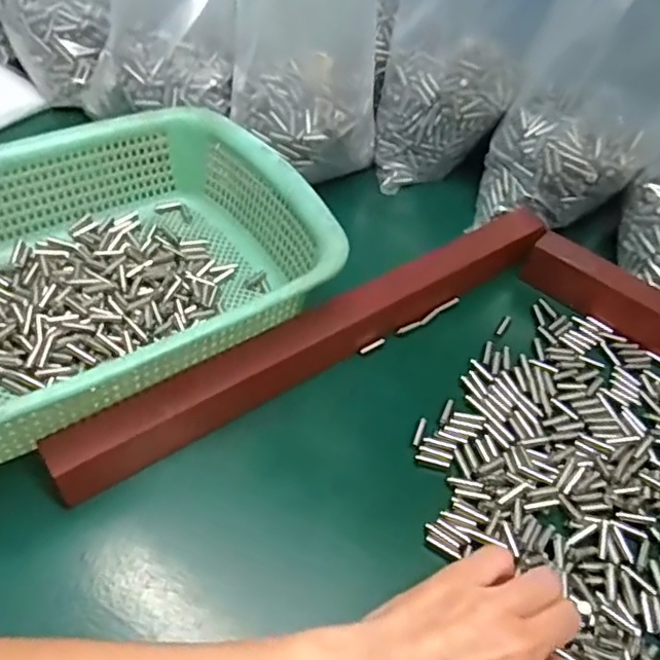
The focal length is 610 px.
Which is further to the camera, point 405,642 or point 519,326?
point 519,326

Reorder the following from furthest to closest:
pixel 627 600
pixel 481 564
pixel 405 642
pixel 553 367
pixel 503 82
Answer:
pixel 503 82 → pixel 553 367 → pixel 627 600 → pixel 481 564 → pixel 405 642

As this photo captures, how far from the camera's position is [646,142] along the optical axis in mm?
485

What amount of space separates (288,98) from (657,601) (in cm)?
42.3

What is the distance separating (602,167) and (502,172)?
3.13 inches

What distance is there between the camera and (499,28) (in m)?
0.502

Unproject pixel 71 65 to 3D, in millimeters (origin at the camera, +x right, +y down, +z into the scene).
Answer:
(-244, -250, 566)

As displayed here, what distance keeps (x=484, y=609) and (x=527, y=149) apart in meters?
0.365

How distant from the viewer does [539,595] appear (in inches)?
10.59

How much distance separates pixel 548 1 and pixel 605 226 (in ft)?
0.640

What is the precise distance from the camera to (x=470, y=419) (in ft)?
1.299

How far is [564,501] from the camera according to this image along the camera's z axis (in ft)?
1.176

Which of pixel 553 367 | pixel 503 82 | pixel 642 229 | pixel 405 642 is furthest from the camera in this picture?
pixel 503 82

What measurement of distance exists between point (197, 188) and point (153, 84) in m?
0.093

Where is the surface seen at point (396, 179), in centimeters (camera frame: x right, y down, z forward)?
(6.1, -14.0, 56.0)

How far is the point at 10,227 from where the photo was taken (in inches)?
17.46

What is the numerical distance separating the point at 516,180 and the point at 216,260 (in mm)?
259

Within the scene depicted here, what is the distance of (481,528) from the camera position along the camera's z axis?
0.344 meters

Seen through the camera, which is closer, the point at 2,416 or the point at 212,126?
the point at 2,416

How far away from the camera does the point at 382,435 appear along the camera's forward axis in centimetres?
38.4

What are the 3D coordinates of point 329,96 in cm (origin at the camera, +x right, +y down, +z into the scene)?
(0.0, -19.1, 49.2)

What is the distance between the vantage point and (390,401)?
0.401 m

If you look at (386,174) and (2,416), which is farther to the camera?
(386,174)
